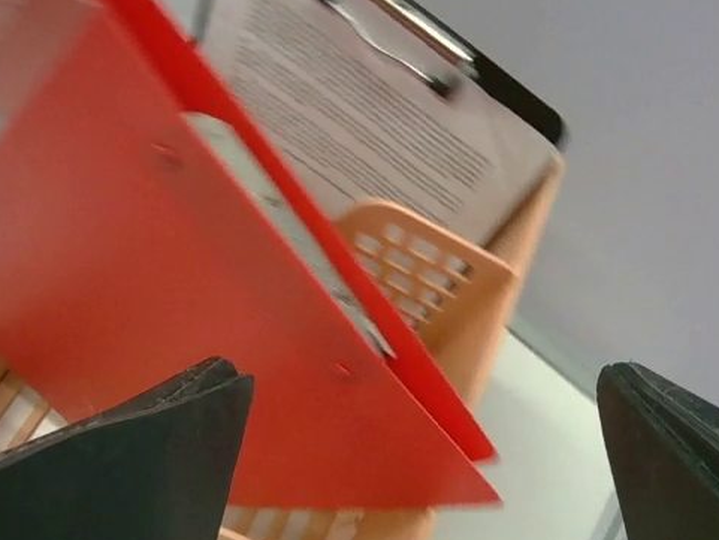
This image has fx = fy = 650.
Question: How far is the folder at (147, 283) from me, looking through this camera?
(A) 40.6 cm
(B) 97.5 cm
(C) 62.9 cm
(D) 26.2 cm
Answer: D

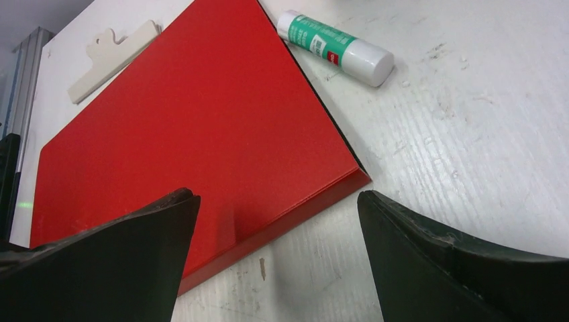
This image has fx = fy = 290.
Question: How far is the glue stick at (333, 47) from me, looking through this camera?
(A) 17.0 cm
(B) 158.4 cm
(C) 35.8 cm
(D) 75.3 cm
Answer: A

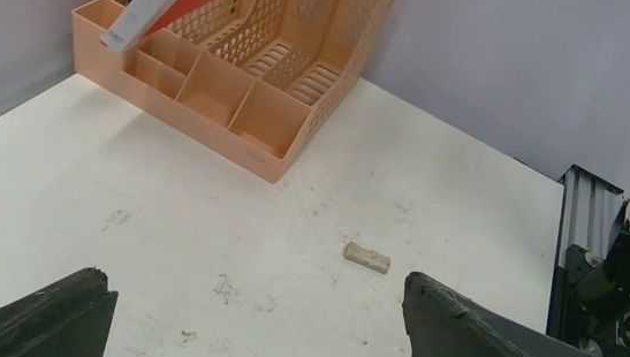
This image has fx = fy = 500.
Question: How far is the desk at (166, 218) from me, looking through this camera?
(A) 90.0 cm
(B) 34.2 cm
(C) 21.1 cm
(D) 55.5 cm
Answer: D

